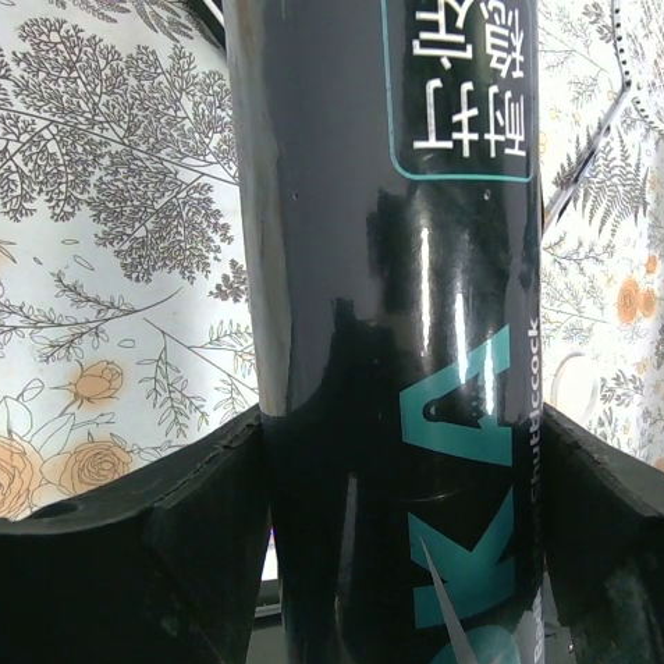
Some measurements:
How far off is the black cylindrical tube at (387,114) from whoever took this picture? [millimetres] Format: JSON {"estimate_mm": 90}
How far must I translate sideways so my jaws align with the black cylindrical tube? [millimetres] Format: JSON Positive means right. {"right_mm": -2}
